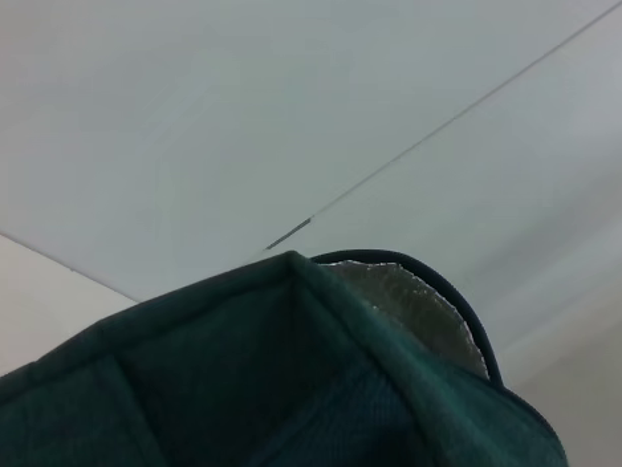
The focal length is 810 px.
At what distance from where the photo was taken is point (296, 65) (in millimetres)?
478

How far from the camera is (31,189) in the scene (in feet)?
1.49

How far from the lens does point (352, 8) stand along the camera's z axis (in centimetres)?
46.3

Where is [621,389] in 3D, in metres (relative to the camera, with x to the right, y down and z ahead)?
(0.575, 0.290, 1.526)

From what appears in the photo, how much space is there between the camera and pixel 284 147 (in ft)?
1.76

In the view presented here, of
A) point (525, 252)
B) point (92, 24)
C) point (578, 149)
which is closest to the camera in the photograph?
point (92, 24)

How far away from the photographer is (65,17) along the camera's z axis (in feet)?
1.23

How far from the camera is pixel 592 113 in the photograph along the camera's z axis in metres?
0.73

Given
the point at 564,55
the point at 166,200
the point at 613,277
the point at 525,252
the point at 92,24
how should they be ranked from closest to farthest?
the point at 92,24, the point at 166,200, the point at 564,55, the point at 525,252, the point at 613,277

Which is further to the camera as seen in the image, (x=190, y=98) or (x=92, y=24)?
(x=190, y=98)

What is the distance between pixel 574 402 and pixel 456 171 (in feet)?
3.24

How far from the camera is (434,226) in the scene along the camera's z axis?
0.76 metres

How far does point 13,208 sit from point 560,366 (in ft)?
4.25

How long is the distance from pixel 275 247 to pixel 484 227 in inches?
10.60

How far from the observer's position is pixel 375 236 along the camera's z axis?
2.329ft

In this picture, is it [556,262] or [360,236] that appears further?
[556,262]

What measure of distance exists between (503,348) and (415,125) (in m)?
0.71

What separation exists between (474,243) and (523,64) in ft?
0.89

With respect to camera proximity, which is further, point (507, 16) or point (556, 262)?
point (556, 262)

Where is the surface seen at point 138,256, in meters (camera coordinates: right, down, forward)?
(-0.120, 0.016, 0.559)

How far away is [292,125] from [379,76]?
66 millimetres

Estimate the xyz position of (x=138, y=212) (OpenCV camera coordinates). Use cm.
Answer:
(-11.1, -1.3, 51.8)

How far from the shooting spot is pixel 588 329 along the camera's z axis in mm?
1415
